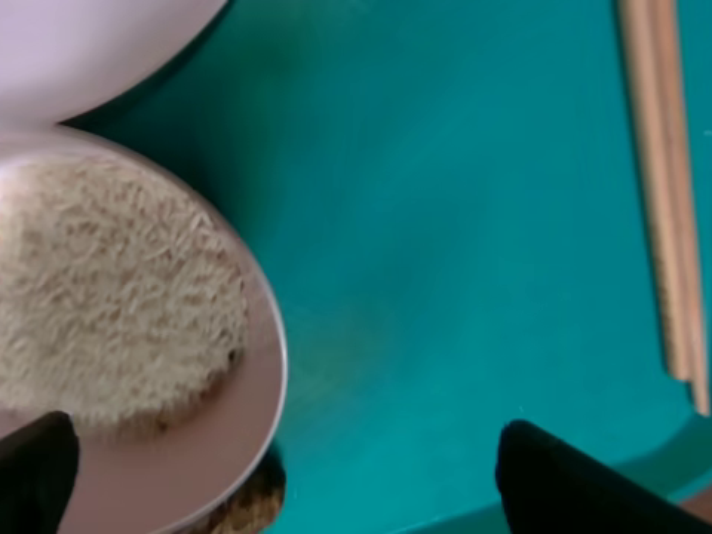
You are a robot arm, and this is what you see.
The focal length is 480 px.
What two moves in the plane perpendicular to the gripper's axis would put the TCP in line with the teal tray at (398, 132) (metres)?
0.035 m to the right, then 0.044 m up.

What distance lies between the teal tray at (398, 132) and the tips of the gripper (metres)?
0.100 m.

